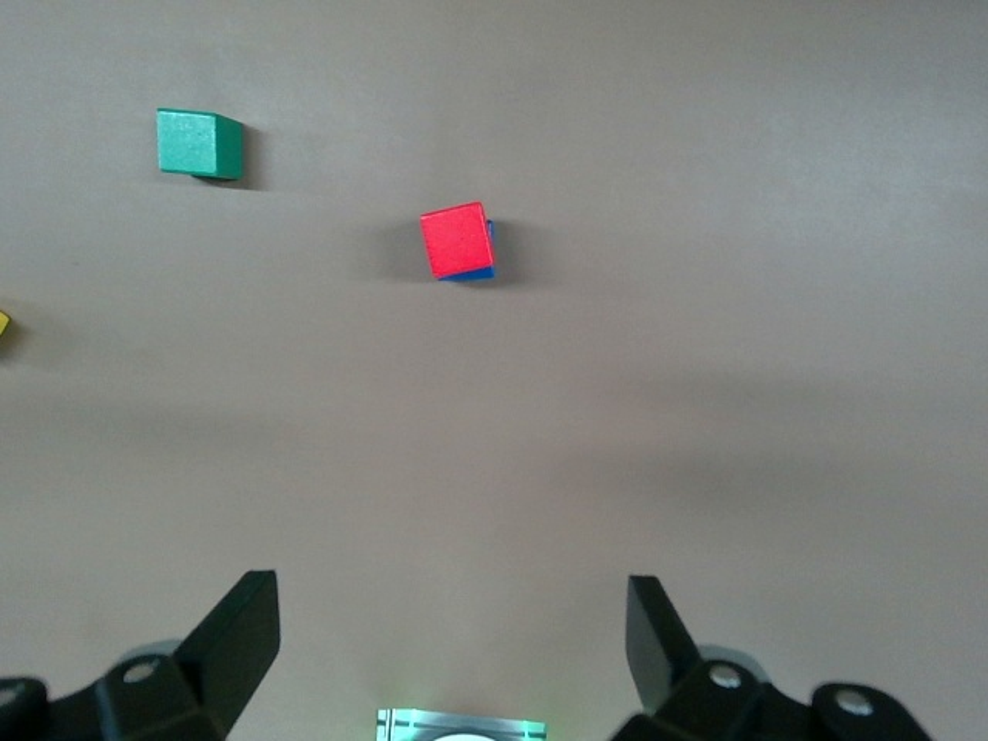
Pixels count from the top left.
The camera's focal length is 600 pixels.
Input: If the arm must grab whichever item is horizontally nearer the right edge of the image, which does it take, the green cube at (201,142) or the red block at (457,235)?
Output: the red block
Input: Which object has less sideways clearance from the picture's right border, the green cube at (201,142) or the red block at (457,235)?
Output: the red block
